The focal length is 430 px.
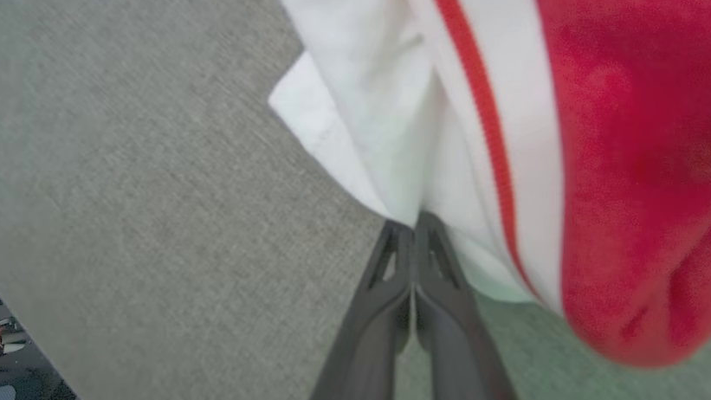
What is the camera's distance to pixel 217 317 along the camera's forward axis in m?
0.122

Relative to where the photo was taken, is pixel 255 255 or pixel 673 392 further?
pixel 255 255

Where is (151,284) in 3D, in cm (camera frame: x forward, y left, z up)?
(13.0, 5.9, -2.5)

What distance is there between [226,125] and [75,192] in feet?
0.195

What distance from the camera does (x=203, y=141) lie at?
122mm

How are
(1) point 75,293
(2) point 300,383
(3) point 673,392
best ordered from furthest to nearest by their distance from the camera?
(1) point 75,293 > (2) point 300,383 > (3) point 673,392

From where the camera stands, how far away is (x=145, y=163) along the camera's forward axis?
0.426 feet

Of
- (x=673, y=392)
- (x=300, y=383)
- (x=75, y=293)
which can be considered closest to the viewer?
(x=673, y=392)

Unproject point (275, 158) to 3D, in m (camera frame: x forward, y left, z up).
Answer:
(0.114, 0.021, 0.011)

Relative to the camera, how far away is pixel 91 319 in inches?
5.56

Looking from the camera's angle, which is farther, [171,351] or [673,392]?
[171,351]

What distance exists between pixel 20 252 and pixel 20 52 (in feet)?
0.220

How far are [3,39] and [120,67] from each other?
0.055 m

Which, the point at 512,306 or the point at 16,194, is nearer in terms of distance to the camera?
the point at 512,306

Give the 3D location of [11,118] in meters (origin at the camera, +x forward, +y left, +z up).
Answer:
(0.152, 0.115, 0.028)

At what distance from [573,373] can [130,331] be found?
4.93 inches

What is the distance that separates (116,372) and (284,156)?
0.090 meters

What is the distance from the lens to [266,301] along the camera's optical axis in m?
0.116

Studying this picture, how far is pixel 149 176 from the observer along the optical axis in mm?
129

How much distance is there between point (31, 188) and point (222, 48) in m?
0.085

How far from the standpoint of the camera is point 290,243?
113 mm

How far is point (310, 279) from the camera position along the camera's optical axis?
11.1 cm

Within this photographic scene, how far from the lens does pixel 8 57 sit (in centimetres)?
15.2
